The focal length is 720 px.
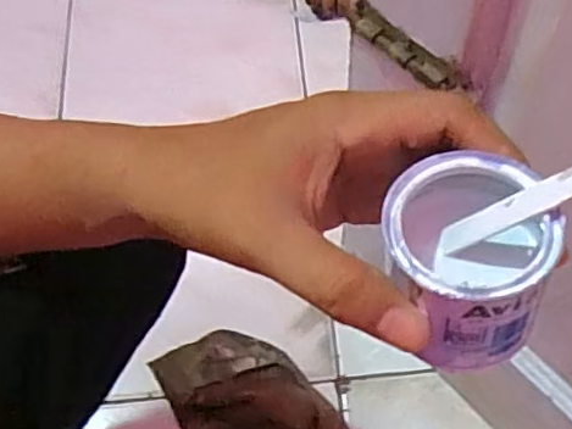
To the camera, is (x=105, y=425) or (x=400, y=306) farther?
(x=105, y=425)

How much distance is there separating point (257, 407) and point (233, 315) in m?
0.114

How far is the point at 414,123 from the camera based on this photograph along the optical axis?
250 millimetres

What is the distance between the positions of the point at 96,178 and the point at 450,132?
0.139 m

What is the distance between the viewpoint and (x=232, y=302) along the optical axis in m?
0.741

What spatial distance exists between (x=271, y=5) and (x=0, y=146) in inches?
26.86

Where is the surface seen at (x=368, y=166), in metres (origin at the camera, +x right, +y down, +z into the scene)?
(0.032, -0.018, 0.271)

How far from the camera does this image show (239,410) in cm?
65.8

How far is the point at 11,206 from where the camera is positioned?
31.5 centimetres

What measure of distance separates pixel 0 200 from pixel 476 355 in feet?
0.697

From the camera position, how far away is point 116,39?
997mm

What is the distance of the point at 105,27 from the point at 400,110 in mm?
830

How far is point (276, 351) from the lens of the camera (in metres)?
0.699

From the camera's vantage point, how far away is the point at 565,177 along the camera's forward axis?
0.722ft

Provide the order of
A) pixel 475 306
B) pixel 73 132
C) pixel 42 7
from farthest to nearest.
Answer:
pixel 42 7 → pixel 73 132 → pixel 475 306

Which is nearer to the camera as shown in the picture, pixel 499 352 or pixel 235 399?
pixel 499 352

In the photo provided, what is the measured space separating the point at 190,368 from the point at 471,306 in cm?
51.1

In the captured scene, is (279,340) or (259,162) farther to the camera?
(279,340)

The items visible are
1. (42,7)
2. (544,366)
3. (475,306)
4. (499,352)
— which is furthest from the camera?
(42,7)

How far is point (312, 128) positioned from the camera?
0.256 m

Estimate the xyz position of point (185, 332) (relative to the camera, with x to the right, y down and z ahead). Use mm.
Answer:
(-103, 121, 740)

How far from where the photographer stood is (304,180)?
0.251m

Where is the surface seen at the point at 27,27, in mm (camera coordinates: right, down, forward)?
(-356, -258, 992)
